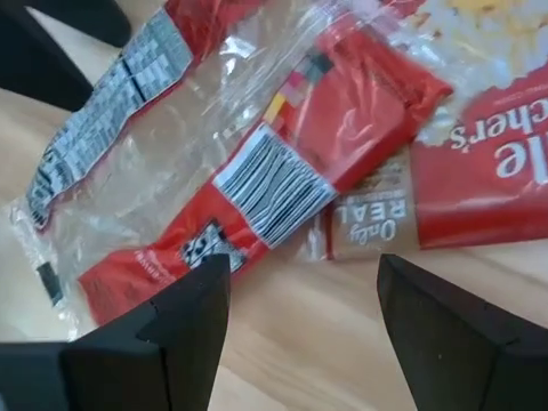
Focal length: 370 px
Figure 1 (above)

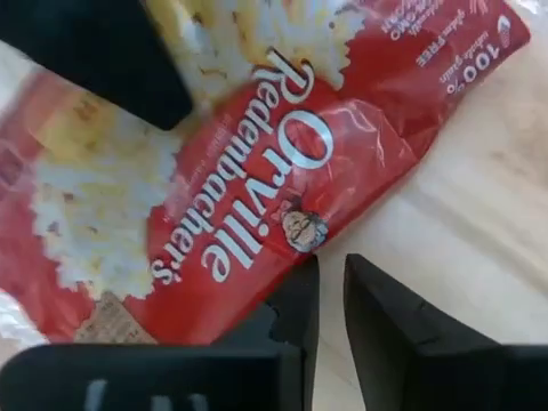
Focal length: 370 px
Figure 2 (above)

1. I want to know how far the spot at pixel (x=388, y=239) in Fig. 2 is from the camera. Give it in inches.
about 4.6 inches
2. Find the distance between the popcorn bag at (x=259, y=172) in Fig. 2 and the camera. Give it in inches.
about 4.4 inches
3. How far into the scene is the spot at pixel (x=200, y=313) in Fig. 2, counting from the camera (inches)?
about 4.6 inches
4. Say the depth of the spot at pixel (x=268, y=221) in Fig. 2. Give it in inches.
about 4.3 inches
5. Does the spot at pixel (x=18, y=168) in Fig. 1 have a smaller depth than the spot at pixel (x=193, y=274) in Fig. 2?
no
